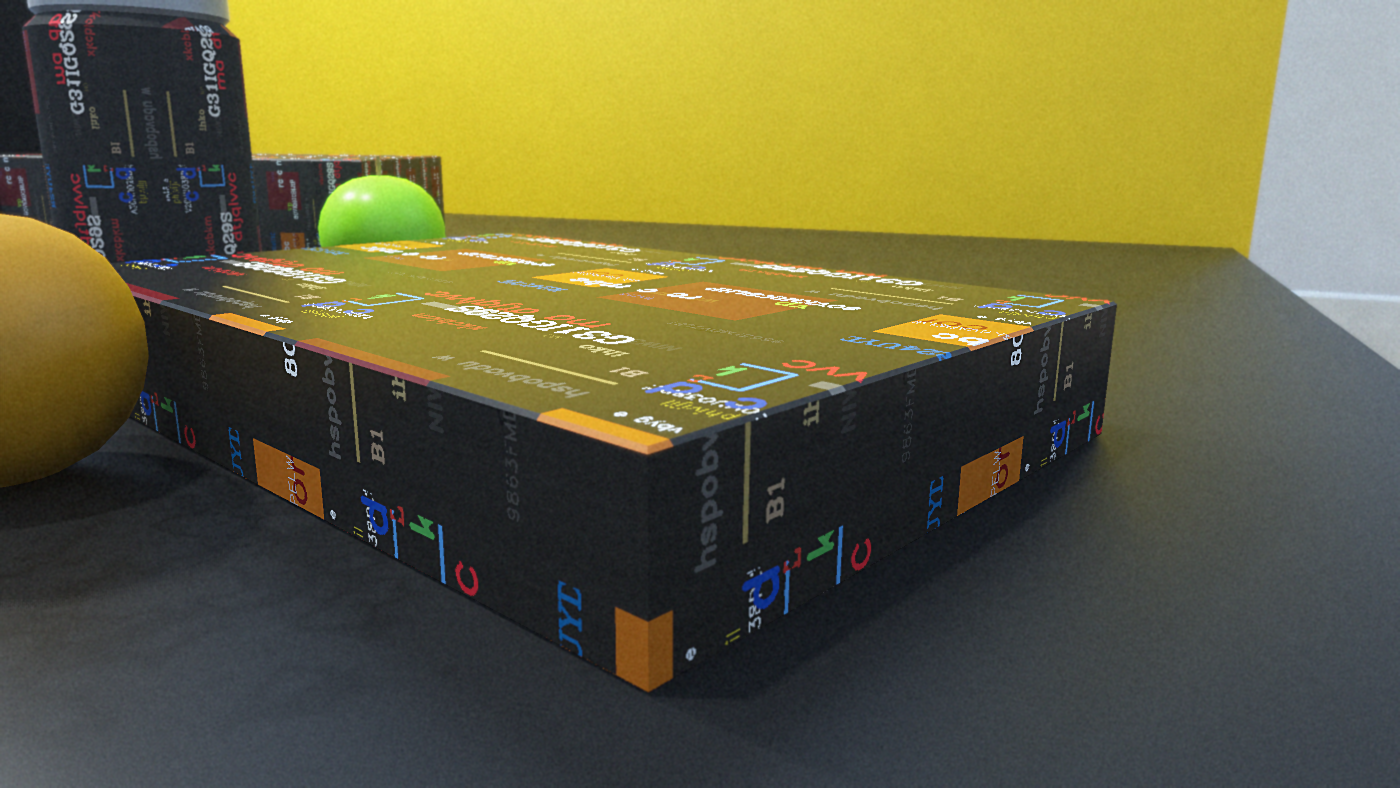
> Give me the range from the camera to the spot at [305, 276]. I need it in inches.
10.9 in
> Camera-to-box near [616, 418] range (inches)?
5.5 in
> Estimate the true distance between the spot at [528, 238] and the box near [616, 418]. I need it in inches.
10.4 in
> How far is the spot at [442, 212] from me, looking through this camera (inches)?
26.8 in
> So how far away from us is the spot at [492, 287] in this picture (inches)?
10.2 in
